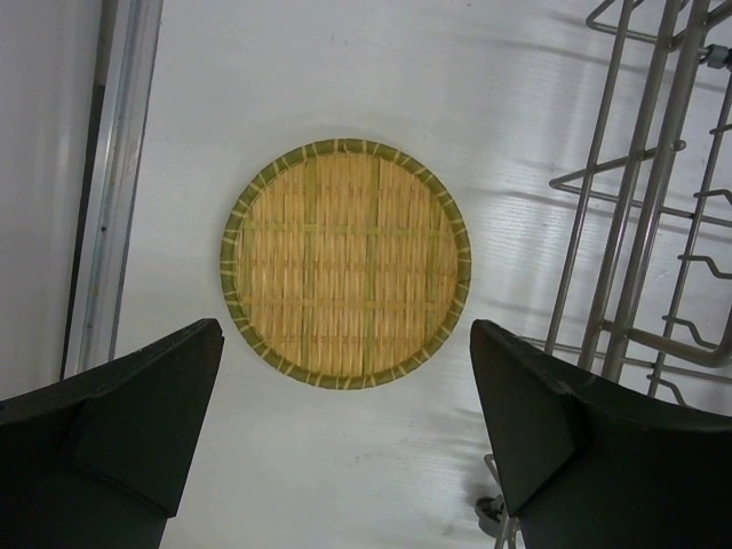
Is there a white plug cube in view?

Nope.

